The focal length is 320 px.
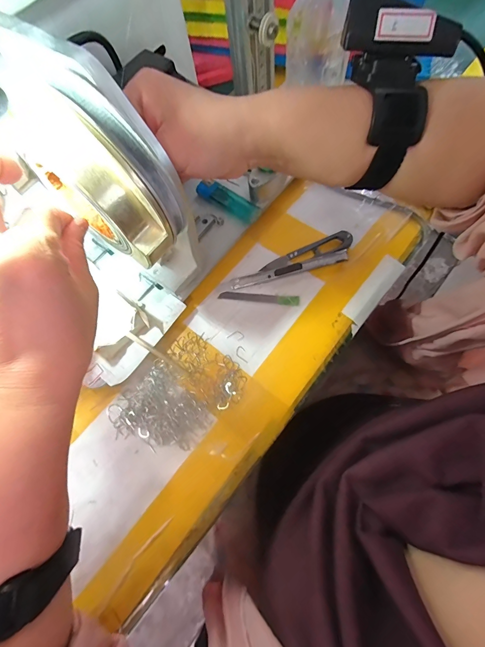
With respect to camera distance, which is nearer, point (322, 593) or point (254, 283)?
point (322, 593)

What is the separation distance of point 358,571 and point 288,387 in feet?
0.463

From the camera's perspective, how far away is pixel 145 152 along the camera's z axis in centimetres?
17.4

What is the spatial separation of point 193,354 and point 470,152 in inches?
10.55

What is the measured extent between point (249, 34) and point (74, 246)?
24.1cm

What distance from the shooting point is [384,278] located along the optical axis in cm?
33.1

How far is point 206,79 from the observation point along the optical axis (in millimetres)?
470

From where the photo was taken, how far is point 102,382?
292 millimetres

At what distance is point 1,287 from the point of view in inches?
5.42

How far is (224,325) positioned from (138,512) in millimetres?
181

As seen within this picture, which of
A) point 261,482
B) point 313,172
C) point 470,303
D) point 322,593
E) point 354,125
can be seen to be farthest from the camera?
point 261,482

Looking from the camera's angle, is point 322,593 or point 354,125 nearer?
point 322,593

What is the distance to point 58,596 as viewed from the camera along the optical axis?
0.193m

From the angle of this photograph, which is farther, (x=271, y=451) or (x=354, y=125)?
(x=271, y=451)

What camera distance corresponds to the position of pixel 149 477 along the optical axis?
28.5 cm

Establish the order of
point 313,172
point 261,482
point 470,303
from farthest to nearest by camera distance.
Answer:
1. point 261,482
2. point 470,303
3. point 313,172

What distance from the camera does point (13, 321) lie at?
0.475ft

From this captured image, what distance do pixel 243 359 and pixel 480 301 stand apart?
0.207m

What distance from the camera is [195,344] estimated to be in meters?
0.319

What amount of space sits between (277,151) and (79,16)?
0.219 metres

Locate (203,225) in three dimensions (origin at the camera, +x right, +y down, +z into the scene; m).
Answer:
(-0.042, -0.104, 0.342)

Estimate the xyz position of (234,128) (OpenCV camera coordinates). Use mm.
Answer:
(-5, -125, 207)

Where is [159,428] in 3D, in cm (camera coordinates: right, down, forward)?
(-7.6, 9.6, 29.3)
